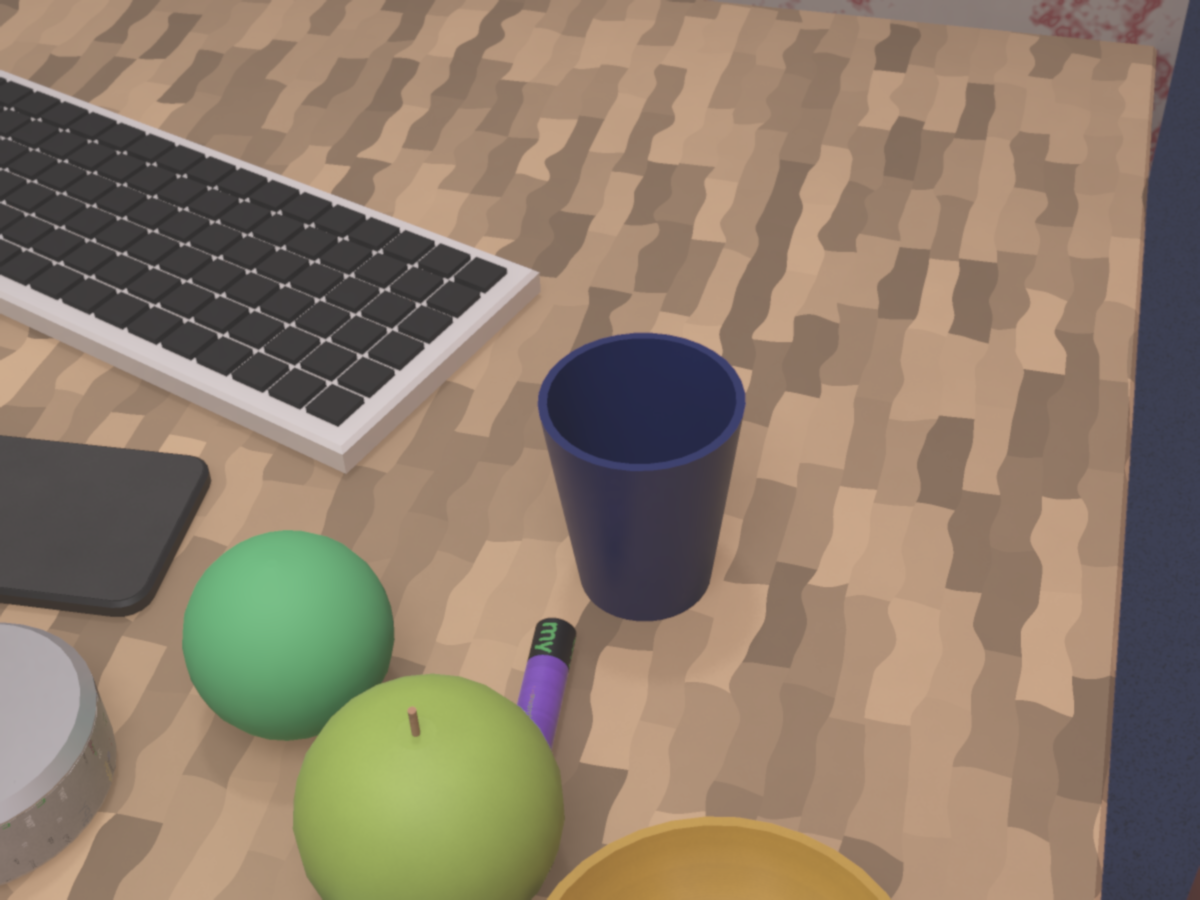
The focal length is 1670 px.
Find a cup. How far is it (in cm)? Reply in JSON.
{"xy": [643, 509], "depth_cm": 52.6}
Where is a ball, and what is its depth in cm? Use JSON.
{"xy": [286, 633], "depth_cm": 49.9}
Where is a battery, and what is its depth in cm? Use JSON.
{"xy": [547, 674], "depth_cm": 54.1}
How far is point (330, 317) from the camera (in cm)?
67.6
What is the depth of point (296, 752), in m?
0.539
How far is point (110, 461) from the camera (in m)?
0.631
